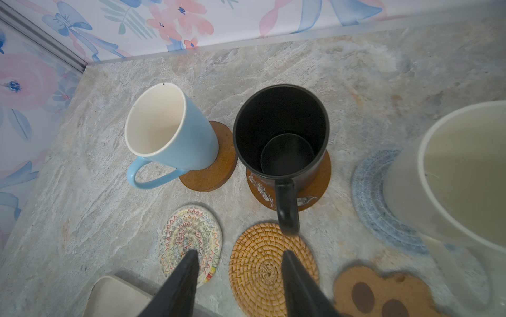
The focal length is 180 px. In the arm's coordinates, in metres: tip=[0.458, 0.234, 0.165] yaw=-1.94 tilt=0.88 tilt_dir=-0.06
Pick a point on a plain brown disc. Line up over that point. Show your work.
Plain brown disc: pixel (206, 180)
Spot straight below the gripper: (276, 242)
Gap right in the picture ≈ -0.098 m
Gap up in the picture ≈ 0.080 m
Picture right, in the arm's axes = (cos(yaw), sin(yaw)) = (cos(-1.94), sin(-1.94)) = (-0.361, -0.933)
Picture up, in the arm's axes = (-sin(yaw), cos(yaw)) = (0.933, -0.361)
Move = gap right × picture right + gap up × picture up = -0.098 × (-0.361, -0.933) + 0.080 × (0.933, -0.361) = (0.110, 0.063) m
Goal = tip + move = (0.458, 0.234) + (0.110, 0.063) = (0.568, 0.297) m
Distance to move = √(0.110² + 0.063²) = 0.127 m
Lined up before moving (within 0.02 m)? 0.127 ≥ 0.02, so no
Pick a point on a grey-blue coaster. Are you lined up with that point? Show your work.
Grey-blue coaster: pixel (398, 234)
Spot straight below the gripper: (276, 242)
Gap right in the picture ≈ 0.125 m
Gap up in the picture ≈ 0.009 m
Picture right, in the arm's axes = (cos(yaw), sin(yaw)) = (cos(-1.94), sin(-1.94)) = (-0.361, -0.933)
Picture up, in the arm's axes = (-sin(yaw), cos(yaw)) = (0.933, -0.361)
Move = gap right × picture right + gap up × picture up = 0.125 × (-0.361, -0.933) + 0.009 × (0.933, -0.361) = (-0.037, -0.120) m
Goal = tip + move = (0.458, 0.234) + (-0.037, -0.120) = (0.421, 0.114) m
Distance to move = √((-0.037)² + (-0.120)²) = 0.126 m
Lined up (within 0.02 m)? 0.126 ≥ 0.02, so no
